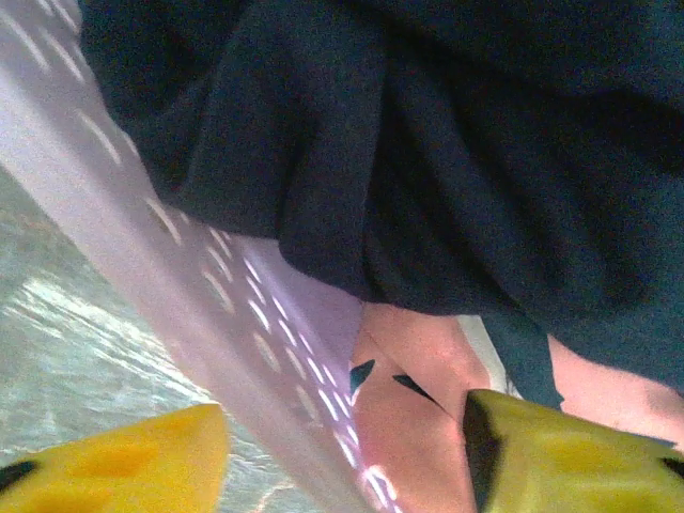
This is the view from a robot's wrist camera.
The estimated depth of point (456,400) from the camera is 112 mm.
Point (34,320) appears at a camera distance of 127 mm.
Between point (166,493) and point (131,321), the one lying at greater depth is point (131,321).
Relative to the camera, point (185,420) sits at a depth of 79 mm.
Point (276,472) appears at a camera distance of 167 mm.
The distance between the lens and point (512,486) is 69 mm.
